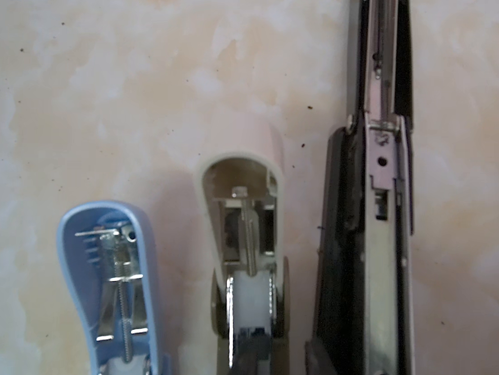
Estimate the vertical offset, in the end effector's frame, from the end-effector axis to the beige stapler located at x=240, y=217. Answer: up: 41 mm
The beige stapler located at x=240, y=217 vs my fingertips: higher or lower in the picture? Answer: higher
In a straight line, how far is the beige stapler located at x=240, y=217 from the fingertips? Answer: 44 mm
